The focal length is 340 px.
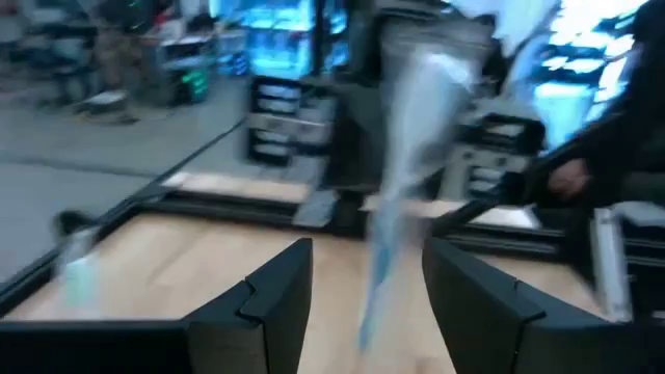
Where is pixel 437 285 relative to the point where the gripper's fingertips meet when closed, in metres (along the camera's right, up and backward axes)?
(0.018, -0.007, 0.017)

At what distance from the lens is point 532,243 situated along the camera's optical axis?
54.2 centimetres

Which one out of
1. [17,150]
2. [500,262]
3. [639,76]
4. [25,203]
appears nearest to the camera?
[639,76]

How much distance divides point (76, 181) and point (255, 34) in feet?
11.265

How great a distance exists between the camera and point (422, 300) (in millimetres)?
433

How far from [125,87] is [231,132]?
5.612ft

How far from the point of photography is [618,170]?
446 mm

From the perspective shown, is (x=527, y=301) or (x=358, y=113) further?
(x=358, y=113)

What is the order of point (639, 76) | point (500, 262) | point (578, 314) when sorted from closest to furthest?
point (578, 314) < point (639, 76) < point (500, 262)

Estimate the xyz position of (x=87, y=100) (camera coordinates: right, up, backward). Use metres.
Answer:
(-2.915, 1.061, -3.925)

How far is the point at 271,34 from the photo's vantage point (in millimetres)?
4945

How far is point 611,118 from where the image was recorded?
427mm

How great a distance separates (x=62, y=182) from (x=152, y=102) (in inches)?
86.51

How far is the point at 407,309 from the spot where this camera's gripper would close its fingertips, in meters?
0.344

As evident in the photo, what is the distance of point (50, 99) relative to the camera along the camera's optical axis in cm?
399.2

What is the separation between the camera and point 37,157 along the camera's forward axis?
2759 mm

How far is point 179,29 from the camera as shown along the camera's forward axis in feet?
14.644

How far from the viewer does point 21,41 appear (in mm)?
3699

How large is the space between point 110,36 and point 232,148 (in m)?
2.218

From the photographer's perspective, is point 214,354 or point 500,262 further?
point 500,262

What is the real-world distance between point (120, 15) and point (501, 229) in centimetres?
482.6

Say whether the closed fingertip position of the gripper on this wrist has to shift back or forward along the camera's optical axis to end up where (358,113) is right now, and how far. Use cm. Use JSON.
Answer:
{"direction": "forward", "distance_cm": 7.1}

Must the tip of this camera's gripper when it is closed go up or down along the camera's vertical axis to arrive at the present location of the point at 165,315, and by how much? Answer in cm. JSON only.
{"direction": "down", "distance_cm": 12.5}

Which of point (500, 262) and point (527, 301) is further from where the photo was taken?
point (500, 262)

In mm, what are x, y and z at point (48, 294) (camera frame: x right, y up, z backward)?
(-345, -125, -400)

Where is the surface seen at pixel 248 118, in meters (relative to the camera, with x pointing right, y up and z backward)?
(-0.057, 0.047, -0.223)

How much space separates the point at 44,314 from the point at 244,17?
5289mm
